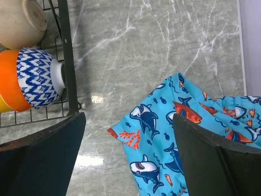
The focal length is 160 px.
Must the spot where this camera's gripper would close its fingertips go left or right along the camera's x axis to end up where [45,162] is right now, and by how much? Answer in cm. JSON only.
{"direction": "left", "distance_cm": 4.1}

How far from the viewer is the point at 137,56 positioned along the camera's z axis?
0.368 meters

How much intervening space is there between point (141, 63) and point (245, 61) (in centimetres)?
23.5

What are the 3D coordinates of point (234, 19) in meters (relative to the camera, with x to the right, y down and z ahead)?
(0.231, -0.178, 0.364)

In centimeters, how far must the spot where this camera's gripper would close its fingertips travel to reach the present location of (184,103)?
19.8

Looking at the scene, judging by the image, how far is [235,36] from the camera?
0.361 metres

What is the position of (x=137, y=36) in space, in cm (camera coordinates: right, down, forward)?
(0.9, -14.1, 37.2)

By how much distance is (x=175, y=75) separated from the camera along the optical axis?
0.334 m

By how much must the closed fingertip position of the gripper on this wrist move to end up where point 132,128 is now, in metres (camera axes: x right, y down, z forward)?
(0.004, 0.043, 0.169)

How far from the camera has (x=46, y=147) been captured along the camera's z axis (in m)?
0.085

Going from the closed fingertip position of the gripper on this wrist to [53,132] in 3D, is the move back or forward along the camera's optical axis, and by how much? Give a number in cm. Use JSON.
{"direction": "back", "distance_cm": 5.5}

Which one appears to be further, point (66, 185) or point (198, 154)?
point (66, 185)

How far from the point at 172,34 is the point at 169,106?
16.6cm

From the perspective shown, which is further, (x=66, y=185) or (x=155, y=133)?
(x=155, y=133)

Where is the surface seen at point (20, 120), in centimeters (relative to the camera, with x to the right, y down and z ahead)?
(-26.4, 5.4, 36.9)

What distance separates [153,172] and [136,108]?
5.11 inches

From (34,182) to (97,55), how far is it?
0.330 m

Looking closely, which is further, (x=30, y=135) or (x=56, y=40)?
(x=56, y=40)

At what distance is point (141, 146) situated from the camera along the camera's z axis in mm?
308

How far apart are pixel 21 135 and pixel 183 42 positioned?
0.431 meters

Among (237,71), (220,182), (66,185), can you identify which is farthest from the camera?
(237,71)

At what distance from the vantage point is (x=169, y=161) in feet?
1.089

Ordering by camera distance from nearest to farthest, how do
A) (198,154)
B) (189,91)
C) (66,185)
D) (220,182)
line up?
(220,182), (198,154), (66,185), (189,91)

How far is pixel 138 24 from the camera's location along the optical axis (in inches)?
14.74

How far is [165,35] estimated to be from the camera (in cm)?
36.9

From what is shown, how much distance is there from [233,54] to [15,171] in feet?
1.380

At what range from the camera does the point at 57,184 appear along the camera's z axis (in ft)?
0.317
